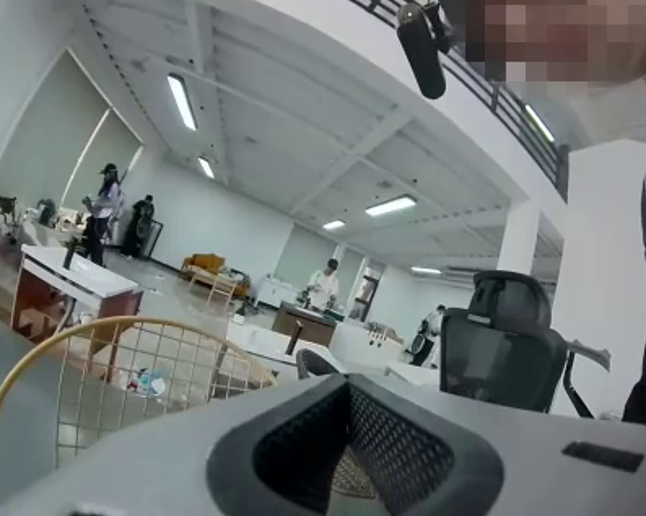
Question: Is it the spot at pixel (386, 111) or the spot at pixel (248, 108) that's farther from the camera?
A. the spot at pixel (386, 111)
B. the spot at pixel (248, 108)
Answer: B

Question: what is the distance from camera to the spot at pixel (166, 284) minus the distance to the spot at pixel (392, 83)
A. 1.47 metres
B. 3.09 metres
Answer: B

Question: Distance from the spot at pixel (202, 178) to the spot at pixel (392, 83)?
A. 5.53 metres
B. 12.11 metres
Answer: A

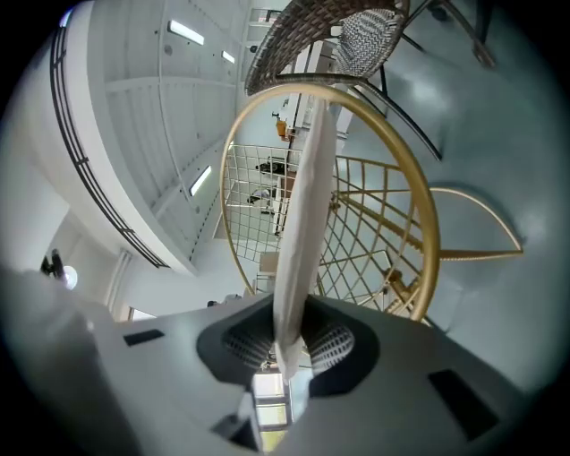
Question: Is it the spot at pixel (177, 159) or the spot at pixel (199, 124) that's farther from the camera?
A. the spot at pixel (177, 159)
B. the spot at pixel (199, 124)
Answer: B

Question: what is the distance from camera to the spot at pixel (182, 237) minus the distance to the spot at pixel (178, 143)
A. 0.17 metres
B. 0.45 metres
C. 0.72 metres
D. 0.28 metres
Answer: C

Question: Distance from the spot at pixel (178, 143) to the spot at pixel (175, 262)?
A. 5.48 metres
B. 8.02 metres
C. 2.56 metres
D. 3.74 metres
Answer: C

